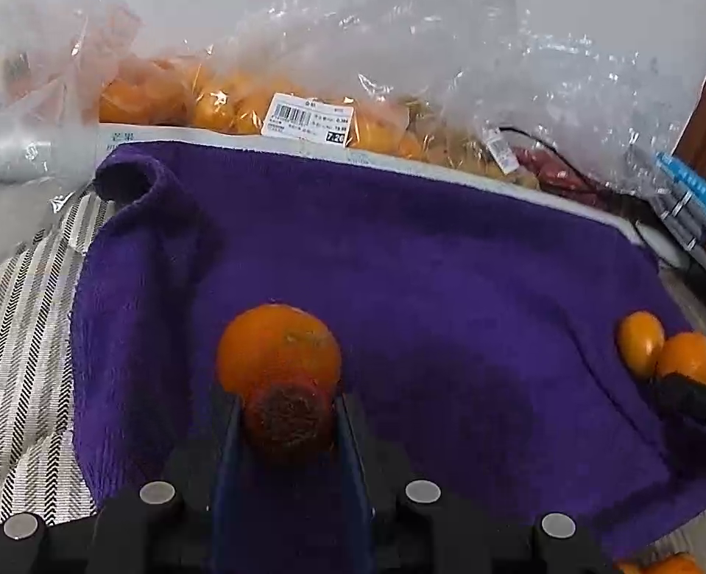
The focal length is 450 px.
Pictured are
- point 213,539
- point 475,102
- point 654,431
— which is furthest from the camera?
point 475,102

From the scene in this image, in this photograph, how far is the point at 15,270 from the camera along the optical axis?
16.3cm

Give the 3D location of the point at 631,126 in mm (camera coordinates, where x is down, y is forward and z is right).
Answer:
(-165, 391, 300)

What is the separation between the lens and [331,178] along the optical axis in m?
0.232

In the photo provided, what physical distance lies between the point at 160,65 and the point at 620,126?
43.2cm

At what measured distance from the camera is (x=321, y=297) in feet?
0.670

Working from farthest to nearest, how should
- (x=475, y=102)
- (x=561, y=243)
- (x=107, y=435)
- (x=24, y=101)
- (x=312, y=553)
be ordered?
(x=475, y=102) → (x=561, y=243) → (x=24, y=101) → (x=312, y=553) → (x=107, y=435)

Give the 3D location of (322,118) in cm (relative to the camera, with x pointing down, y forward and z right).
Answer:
(-11.5, 29.3, -1.8)

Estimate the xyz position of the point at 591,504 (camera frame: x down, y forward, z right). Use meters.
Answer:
(0.095, 0.166, 0.110)

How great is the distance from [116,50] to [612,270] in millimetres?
358

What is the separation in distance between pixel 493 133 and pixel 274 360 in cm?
28.8

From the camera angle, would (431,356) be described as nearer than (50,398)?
No

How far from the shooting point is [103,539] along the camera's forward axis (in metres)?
0.057

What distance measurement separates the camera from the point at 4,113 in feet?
0.463

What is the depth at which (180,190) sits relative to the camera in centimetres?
16.4

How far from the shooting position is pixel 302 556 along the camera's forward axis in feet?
0.393

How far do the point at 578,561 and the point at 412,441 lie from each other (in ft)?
0.348

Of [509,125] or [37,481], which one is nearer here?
[37,481]

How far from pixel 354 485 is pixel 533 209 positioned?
250 mm

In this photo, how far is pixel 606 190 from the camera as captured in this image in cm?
37.5

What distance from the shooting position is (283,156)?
0.731 ft

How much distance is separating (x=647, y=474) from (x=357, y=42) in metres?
0.355

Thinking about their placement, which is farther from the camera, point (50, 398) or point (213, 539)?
point (50, 398)
